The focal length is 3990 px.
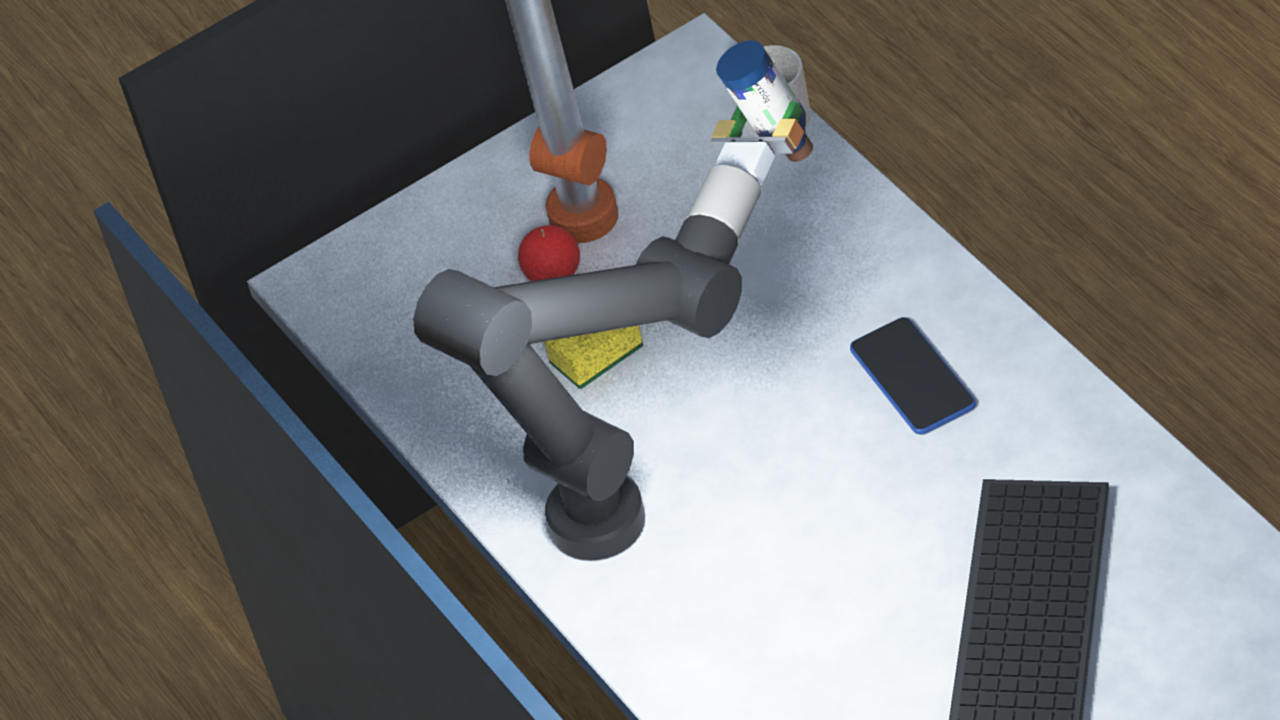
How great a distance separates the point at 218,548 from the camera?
5191 millimetres

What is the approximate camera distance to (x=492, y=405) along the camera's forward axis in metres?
4.314

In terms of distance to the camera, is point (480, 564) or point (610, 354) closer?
point (610, 354)

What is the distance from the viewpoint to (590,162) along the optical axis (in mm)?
4380

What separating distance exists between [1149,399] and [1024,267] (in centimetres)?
29.1

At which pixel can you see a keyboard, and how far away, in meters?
(1030, 601), 4.003 meters

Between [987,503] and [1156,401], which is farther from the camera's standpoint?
[1156,401]

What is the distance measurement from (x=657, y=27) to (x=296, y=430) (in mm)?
1784

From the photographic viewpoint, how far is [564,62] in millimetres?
4287

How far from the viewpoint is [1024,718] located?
390.5cm

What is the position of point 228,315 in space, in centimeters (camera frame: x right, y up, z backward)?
(-49.1, 5.3, -476.1)

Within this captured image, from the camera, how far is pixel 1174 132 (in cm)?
541.4

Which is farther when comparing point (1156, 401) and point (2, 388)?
point (2, 388)

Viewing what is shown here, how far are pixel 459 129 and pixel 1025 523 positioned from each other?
1053mm

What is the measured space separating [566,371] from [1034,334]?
0.505 metres

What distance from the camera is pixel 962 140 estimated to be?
546.8 cm

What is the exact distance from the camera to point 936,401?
13.801 ft

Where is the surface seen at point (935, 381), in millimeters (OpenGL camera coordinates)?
(313, -23, -4225)

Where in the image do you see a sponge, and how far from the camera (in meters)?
(592, 353), 4.288 meters
